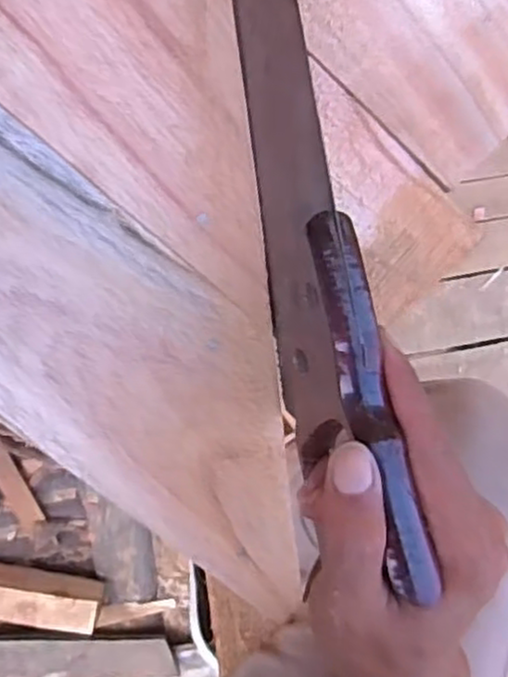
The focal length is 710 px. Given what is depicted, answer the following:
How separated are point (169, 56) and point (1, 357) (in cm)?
16.5

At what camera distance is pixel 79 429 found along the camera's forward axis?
1.184 feet

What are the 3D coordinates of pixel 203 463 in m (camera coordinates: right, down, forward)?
(-0.026, 0.063, 0.378)

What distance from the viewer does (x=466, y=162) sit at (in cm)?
36.9

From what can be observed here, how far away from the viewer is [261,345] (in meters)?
0.368

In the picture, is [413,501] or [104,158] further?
[104,158]

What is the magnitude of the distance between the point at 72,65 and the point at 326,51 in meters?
0.125

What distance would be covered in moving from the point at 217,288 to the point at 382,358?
117mm

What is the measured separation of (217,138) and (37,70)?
3.50 inches

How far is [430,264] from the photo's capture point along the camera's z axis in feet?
1.244

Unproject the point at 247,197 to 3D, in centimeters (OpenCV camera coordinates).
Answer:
(-0.3, -7.1, 35.0)

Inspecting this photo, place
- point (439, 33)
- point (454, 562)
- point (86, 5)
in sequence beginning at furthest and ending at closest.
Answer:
point (439, 33), point (86, 5), point (454, 562)

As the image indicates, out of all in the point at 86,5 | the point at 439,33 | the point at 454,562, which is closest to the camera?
the point at 454,562

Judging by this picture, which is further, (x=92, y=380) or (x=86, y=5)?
(x=92, y=380)

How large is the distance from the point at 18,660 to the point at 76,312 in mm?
1562

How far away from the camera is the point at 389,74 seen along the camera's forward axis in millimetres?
349

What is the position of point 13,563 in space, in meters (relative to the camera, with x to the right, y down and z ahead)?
(-0.544, 0.500, 1.688)

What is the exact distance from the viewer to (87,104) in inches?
12.74

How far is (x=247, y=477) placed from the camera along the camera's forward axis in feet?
1.253

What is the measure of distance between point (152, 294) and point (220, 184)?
0.064 meters

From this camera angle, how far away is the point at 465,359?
1.249 m

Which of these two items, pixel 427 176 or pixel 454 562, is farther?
pixel 427 176

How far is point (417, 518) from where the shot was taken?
26.0cm
